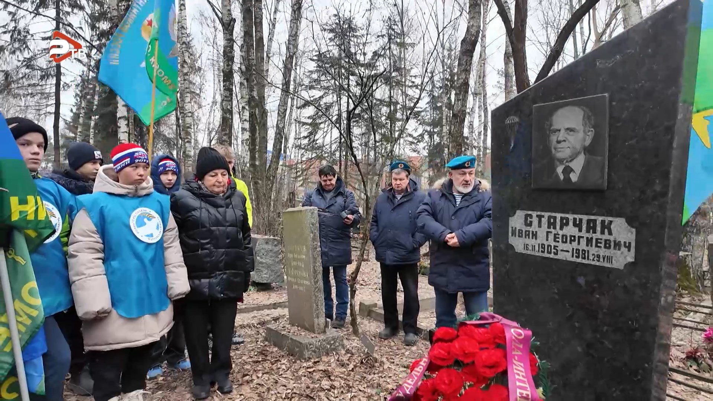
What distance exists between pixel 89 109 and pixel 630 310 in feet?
69.7

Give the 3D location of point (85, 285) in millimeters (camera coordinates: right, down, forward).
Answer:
(-1536, 482, 2453)

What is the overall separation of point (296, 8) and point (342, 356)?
7.79m

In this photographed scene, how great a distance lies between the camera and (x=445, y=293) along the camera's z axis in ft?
13.4

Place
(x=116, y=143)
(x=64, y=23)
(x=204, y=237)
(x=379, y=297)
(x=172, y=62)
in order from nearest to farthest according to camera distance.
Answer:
(x=204, y=237), (x=172, y=62), (x=379, y=297), (x=64, y=23), (x=116, y=143)

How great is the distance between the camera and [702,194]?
3.82 meters

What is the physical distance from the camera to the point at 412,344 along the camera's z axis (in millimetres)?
4527

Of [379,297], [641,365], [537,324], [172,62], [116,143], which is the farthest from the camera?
[116,143]

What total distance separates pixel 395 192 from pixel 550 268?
2319 mm

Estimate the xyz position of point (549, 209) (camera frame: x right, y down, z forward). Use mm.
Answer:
(1163, 55, 2600)

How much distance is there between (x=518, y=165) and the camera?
9.04 feet

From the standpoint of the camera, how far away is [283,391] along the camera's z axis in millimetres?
3340

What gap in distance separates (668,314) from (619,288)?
23 cm

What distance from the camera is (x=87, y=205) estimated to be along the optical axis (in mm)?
2588

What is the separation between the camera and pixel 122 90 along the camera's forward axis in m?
4.88

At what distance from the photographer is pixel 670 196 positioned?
2088 mm

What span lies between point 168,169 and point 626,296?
12.4ft

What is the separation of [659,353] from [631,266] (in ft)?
1.43

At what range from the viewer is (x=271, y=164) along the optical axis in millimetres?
8766

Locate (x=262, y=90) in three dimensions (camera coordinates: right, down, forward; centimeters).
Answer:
(-201, -234, 921)

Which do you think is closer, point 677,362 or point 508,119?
point 508,119

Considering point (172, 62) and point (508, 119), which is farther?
point (172, 62)

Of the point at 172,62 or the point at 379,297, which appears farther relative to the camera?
the point at 379,297
